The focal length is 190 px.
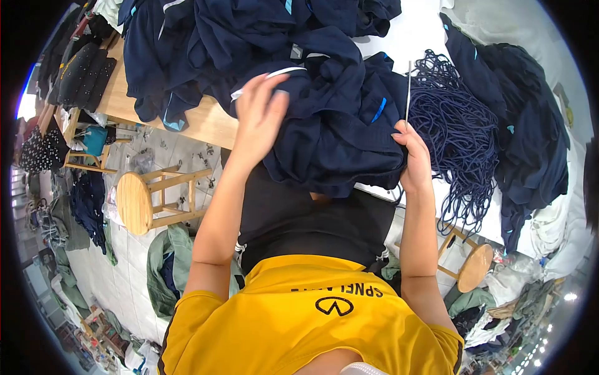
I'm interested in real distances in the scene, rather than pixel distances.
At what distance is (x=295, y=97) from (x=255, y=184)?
282 millimetres

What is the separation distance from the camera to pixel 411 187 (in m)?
0.29

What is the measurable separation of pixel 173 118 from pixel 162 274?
44.18 inches

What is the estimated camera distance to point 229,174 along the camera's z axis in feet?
0.83

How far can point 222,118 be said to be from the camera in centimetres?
43.4

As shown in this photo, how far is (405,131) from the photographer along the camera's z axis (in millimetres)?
268

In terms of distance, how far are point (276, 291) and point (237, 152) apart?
18.9 cm

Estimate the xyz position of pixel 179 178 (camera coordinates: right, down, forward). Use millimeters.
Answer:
(-636, -40, 822)

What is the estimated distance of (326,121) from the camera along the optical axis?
35.4 centimetres

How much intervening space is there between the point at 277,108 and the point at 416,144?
0.668ft

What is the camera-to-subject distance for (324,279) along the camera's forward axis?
9.22 inches

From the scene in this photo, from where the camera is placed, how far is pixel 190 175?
0.95 meters

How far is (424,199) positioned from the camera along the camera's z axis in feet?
0.91

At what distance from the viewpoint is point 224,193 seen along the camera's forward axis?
0.26 metres

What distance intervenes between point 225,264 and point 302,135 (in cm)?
27.2

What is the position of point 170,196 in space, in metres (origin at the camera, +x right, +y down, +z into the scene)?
(-0.990, 0.074, 1.153)

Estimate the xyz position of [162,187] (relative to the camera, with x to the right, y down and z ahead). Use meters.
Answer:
(-0.656, 0.002, 0.702)
